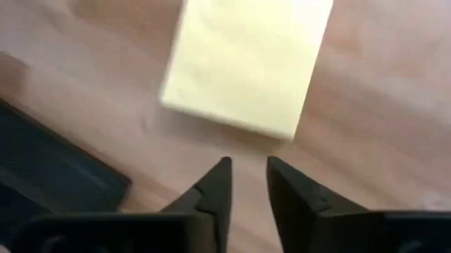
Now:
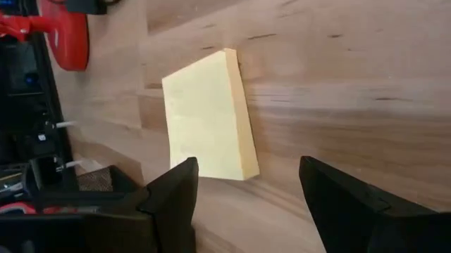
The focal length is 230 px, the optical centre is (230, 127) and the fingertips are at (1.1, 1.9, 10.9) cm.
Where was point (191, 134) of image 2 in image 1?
[222, 62]
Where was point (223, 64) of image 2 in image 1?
out of view
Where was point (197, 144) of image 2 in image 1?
[226, 76]
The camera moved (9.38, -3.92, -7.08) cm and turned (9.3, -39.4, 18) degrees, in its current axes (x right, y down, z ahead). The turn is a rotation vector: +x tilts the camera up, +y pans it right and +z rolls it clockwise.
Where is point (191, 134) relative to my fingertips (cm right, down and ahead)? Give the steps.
In image 1: (222, 62)
Lens distortion: small
Without the rotation = (222, 62) rotated by (-9.3, 39.4, -18) degrees = (379, 70)
Disparity in x = 379 - 191 = 188 px
Pixels from centre = 379 - 230 = 149 px
Depth = (focal length · move right - pixels from centre · move ahead) / disparity = (230 · 9.38 - 149 · (-7.08)) / 188 = (2157.4 - (-1054.92)) / 188 = 3212.32 / 188 = 17.1 cm
Right of the camera = (x - centre x) · depth / focal length = (191 - 230) · 17.1 / 230 = -2.9 cm
Down from the camera = (y - centre y) · depth / focal length = (134 - 127) · 17.1 / 230 = 0.5 cm
Offset = (right, down, depth) - fingertips = (-2.9, 0.5, 17.1) - (1.1, 1.9, 10.9) = (-4.0, -1.4, 6.2) cm
Would closing now pinch that exact spot? no
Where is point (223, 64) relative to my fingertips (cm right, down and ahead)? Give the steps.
In image 1: out of view, so can't triangulate
Depth by eye ≈ 13.6 cm
Right of the camera = (x - centre x) · depth / focal length = (223 - 230) · 13.6 / 230 = -0.4 cm
Down from the camera = (y - centre y) · depth / focal length = (64 - 127) · 13.6 / 230 = -3.7 cm
Offset = (right, down, depth) - fingertips = (-0.4, -3.7, 13.6) - (1.1, 1.9, 10.9) = (-1.5, -5.6, 2.7) cm
Would closing now pinch that exact spot? no
